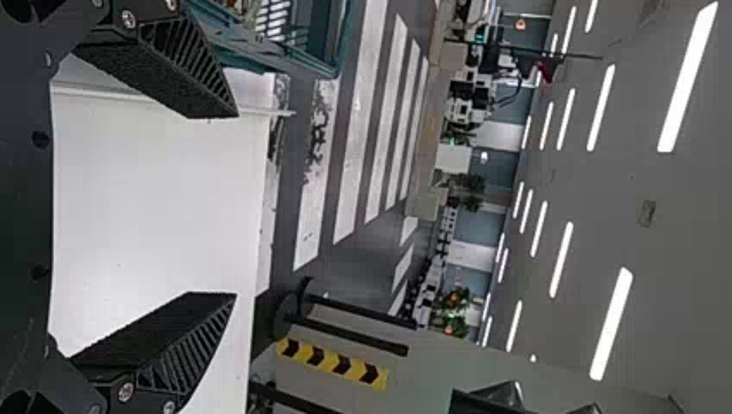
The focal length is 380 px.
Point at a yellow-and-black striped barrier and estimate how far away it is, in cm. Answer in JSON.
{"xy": [323, 359], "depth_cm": 248.5}
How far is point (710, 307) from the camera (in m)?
2.416
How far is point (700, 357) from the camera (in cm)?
240.9
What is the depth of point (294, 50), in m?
0.315
